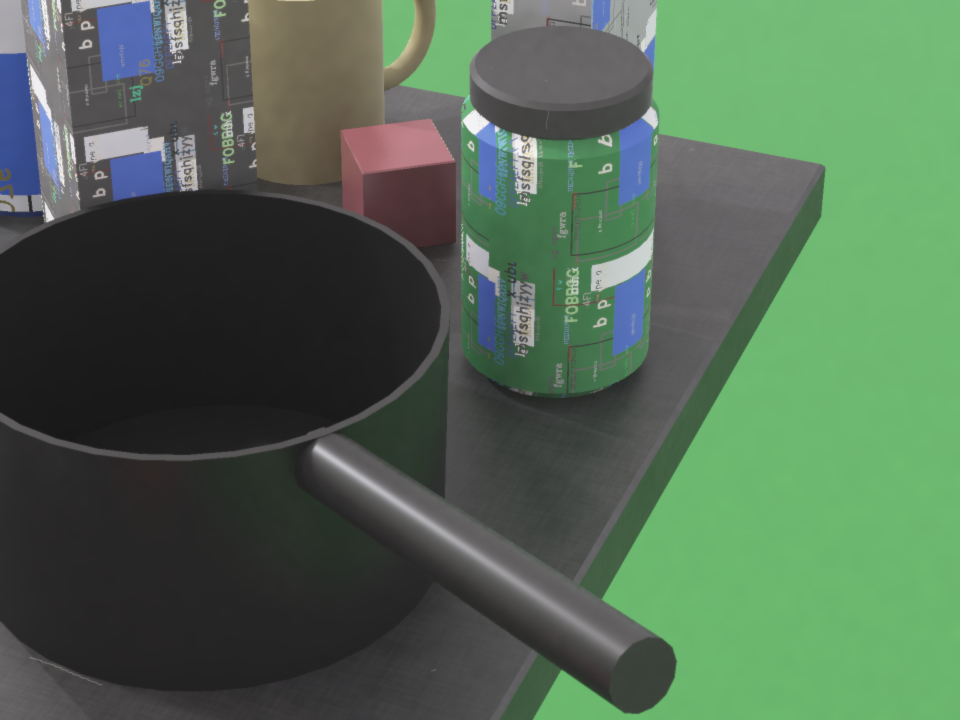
Depth check: which is nearer the camera, the jar at (x=558, y=210) or the pot at (x=261, y=526)? The pot.
Compare the depth of the surface at (x=807, y=0) and the block at (x=401, y=180). Which is farther? The surface at (x=807, y=0).
distance from camera to the surface at (x=163, y=467), in millimetres? Approx. 766 mm.
Which would the camera see as farther away: the surface at (x=399, y=597) or the surface at (x=919, y=567)? The surface at (x=919, y=567).
